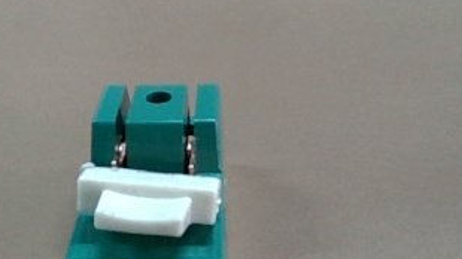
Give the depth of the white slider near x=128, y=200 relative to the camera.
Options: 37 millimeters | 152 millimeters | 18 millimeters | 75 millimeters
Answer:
152 millimeters
